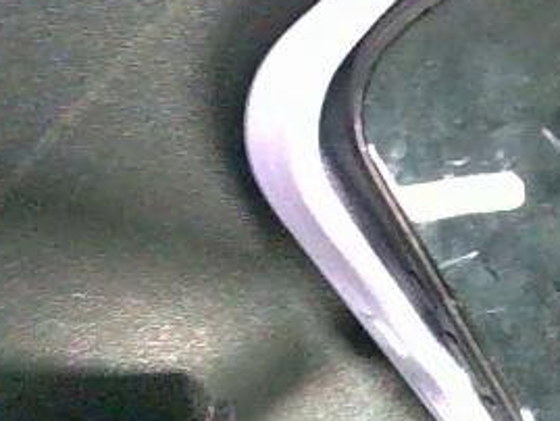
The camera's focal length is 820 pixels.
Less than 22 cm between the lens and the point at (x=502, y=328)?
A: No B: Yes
B: Yes
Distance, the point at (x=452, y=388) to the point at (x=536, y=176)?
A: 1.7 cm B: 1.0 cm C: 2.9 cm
C: 2.9 cm
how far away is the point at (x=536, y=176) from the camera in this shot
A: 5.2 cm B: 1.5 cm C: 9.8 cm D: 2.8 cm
C: 9.8 cm
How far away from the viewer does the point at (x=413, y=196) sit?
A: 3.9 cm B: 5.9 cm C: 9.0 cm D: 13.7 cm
C: 9.0 cm
